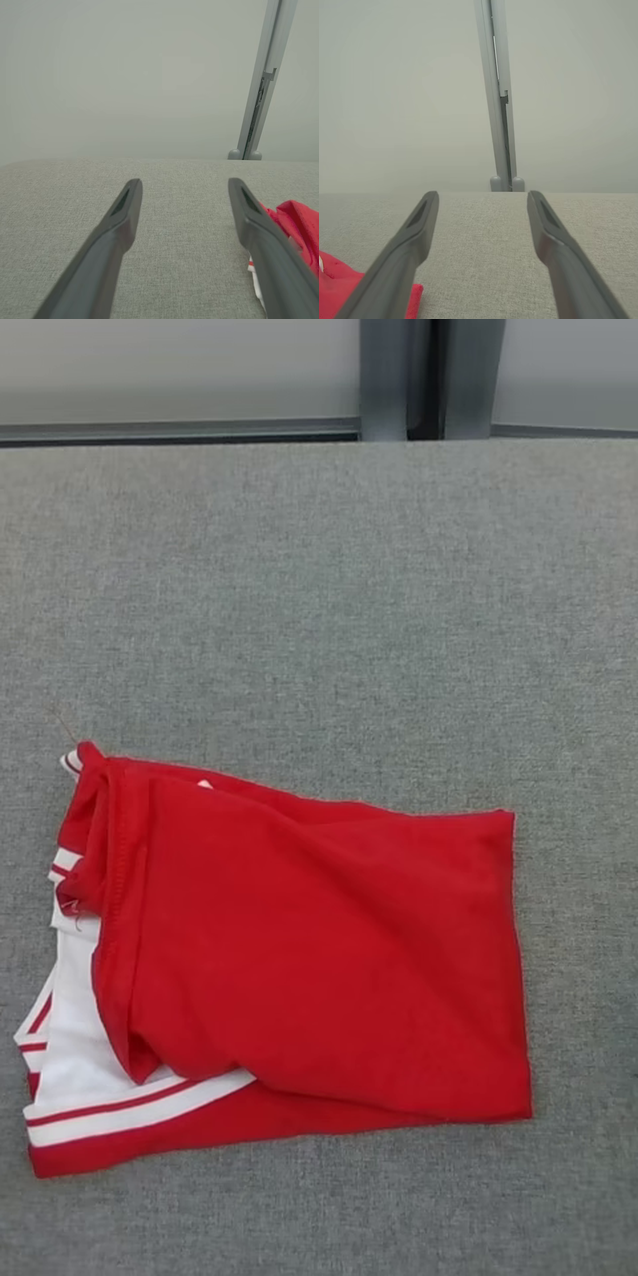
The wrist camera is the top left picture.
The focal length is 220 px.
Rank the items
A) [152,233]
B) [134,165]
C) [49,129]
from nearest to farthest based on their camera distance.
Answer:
[152,233]
[134,165]
[49,129]

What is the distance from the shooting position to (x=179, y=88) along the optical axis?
64.4 cm

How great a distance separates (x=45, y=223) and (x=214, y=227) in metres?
0.191

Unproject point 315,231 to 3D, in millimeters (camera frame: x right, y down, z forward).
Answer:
(129, 59, 159)

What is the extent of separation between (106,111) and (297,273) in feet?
2.263

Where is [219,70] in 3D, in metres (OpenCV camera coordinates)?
(0.173, -0.254, 0.613)

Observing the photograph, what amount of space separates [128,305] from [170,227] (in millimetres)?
90

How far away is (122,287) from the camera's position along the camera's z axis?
0.184 metres

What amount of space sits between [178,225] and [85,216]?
0.361ft

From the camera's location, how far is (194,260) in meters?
0.202

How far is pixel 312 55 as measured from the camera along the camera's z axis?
0.562m

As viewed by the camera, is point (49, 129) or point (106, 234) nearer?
point (106, 234)

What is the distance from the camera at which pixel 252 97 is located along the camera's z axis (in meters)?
0.643

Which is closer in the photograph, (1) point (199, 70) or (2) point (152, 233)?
(2) point (152, 233)

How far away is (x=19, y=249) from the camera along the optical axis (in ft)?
0.746

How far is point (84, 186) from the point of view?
12.65 inches

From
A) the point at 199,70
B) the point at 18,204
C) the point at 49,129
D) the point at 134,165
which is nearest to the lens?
the point at 18,204

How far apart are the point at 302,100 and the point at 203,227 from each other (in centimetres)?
60.9

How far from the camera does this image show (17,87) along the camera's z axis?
0.671m

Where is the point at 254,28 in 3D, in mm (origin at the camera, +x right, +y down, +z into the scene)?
(254, -351, 555)

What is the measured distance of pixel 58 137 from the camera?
74.1 cm

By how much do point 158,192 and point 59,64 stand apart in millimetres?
525

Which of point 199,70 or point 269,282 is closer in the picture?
point 269,282
